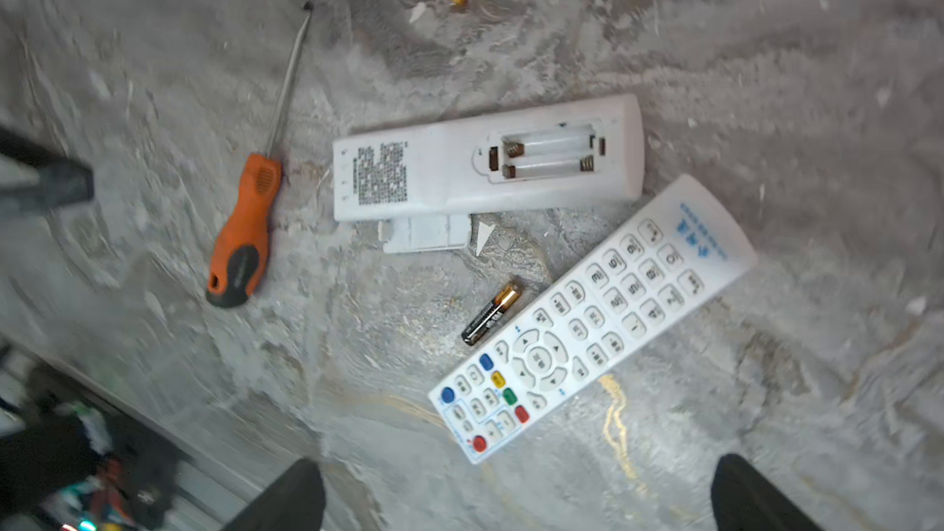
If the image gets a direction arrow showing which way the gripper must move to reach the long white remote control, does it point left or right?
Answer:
right
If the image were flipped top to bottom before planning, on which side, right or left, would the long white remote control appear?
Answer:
right
